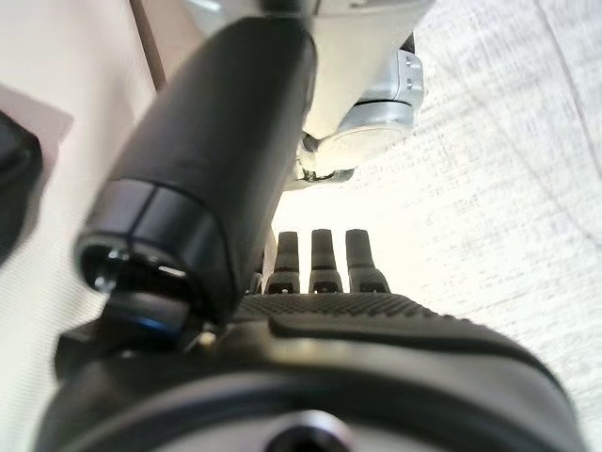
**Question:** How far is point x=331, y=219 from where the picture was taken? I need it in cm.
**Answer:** roughly 57.1 centimeters

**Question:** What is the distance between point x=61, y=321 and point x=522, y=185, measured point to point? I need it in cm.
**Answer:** roughly 71.1 centimeters

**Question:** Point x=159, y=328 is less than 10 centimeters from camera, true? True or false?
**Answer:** true

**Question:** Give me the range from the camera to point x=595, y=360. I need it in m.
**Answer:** roughly 0.529 meters

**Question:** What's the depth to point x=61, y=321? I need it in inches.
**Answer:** roughly 10.8 inches

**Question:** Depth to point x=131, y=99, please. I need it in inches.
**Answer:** roughly 14.6 inches

